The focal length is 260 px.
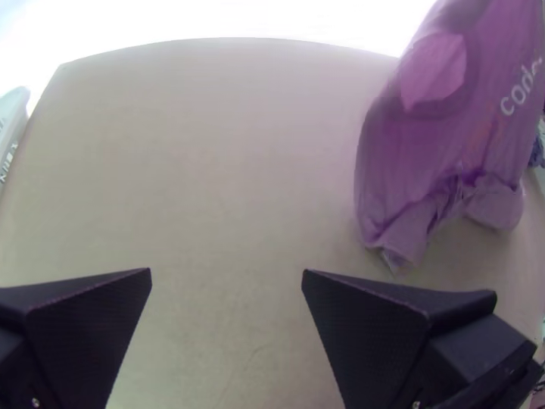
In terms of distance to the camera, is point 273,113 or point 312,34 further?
point 312,34

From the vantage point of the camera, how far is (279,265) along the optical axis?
0.232 meters

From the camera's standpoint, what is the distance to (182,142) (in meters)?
0.277

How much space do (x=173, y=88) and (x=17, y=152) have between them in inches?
10.00

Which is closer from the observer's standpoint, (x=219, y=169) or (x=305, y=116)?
(x=219, y=169)

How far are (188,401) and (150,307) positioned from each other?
0.089 metres

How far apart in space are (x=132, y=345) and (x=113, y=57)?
1.491 ft

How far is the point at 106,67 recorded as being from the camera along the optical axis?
0.332 metres

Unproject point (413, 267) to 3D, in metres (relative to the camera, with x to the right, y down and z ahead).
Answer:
(0.158, 0.067, 0.252)

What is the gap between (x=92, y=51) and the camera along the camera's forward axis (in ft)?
1.430

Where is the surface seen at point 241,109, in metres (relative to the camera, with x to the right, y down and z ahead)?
(-0.037, -0.121, 0.316)

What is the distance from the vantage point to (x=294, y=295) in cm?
22.2

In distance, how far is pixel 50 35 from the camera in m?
0.352

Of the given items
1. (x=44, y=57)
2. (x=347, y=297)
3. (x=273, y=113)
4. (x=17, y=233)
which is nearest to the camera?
(x=347, y=297)

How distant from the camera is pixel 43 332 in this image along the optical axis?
3.4 centimetres

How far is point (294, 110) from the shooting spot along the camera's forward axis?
331mm

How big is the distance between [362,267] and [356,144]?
0.159m

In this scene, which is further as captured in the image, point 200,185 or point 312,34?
point 312,34

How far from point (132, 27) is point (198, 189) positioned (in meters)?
0.498

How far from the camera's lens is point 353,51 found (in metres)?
0.462

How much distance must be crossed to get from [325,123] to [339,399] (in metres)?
0.315

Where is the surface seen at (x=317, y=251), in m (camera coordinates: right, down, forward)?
(0.044, 0.044, 0.244)

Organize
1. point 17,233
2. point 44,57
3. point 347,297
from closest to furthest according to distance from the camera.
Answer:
1. point 347,297
2. point 17,233
3. point 44,57
